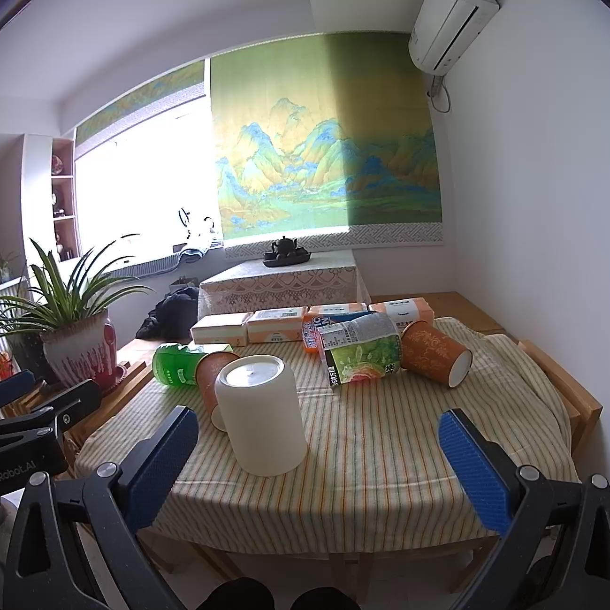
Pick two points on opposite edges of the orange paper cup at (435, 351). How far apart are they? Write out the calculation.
True size ≈ 5.8 cm
Opposite edges: (425, 376), (443, 333)
Size in pixels = √((443 - 425)² + (376 - 333)²) = 47 px
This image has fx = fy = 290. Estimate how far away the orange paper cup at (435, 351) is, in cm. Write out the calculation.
Distance from the camera = focal length × true size / size in pixels = 290 × 5.8 / 47 = 35.8 cm
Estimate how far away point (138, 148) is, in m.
1.884
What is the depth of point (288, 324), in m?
0.533
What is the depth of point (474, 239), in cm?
143.5
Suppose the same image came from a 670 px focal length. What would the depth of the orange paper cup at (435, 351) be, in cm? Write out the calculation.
Distance from the camera = focal length × true size / size in pixels = 670 × 5.8 / 47 = 82.7 cm
